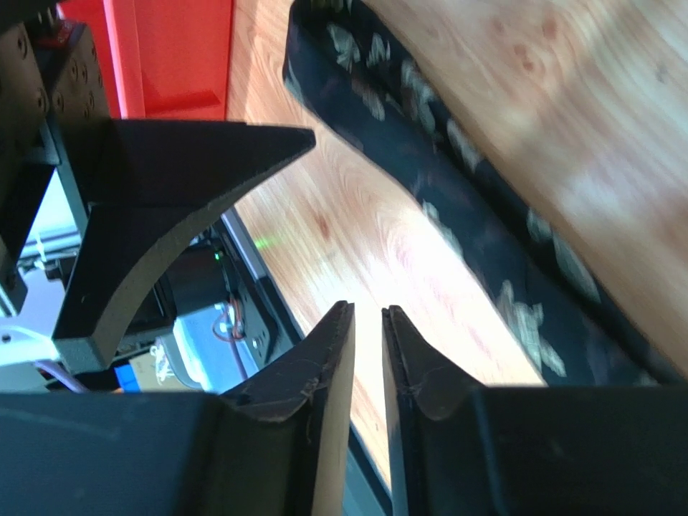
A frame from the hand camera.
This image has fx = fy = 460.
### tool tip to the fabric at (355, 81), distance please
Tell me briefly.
Looks like 8.3 centimeters.

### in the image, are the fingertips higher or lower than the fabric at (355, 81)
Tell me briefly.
The fingertips are lower in the image.

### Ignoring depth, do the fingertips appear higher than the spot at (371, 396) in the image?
Yes.

